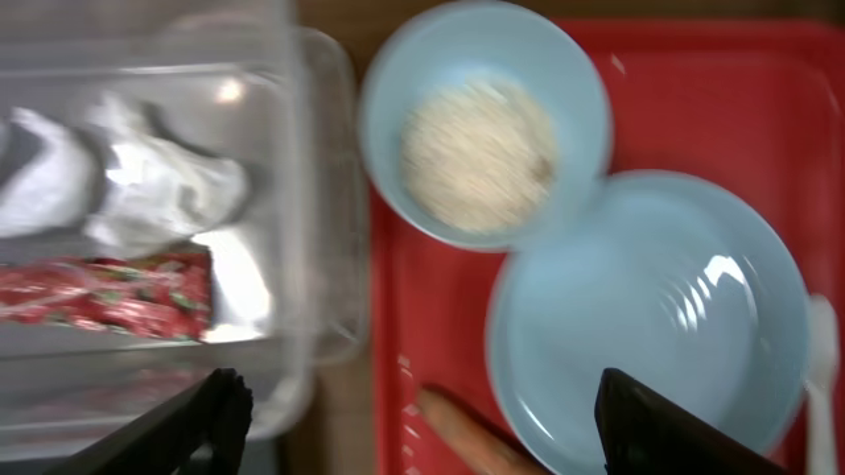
> How far does the light blue plate at (662,297) sit to either side of the jaws?
Centering the tool tip on the light blue plate at (662,297) calls for a sideways translation of 14.5 centimetres right.
> Tell me which way, left or right, the TCP should go for the red wrapper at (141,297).
With respect to the fingers, the red wrapper is located on the left.
> Move the end effector until it points at the rice — how far in each direction, sideways and vertical?
Aligning the claw with the rice in the gripper frame takes 3.3 centimetres right and 1.2 centimetres up.
> how far ahead along the gripper direction is the light blue plate at (662,297)
To be level with the light blue plate at (662,297), the gripper must still advance 14.5 centimetres.
> How far does the camera sit from the rice?
The rice lies at roughly 24.2 centimetres from the camera.
